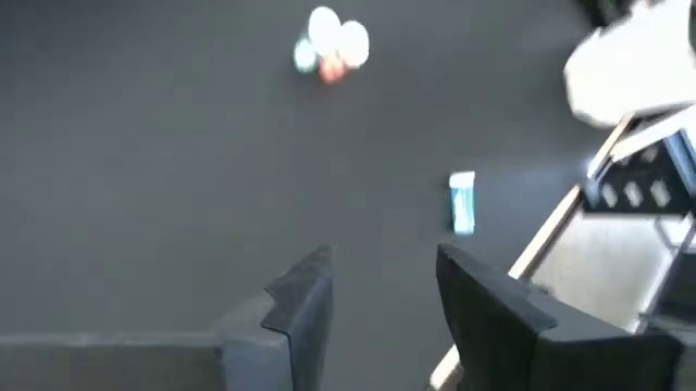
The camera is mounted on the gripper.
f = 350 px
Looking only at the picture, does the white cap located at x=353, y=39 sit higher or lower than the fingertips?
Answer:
higher
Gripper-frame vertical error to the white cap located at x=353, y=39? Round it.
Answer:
up 3 inches
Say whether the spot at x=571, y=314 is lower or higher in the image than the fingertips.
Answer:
lower
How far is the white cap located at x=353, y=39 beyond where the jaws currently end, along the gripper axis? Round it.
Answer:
9 inches
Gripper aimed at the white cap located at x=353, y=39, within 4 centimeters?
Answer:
nope
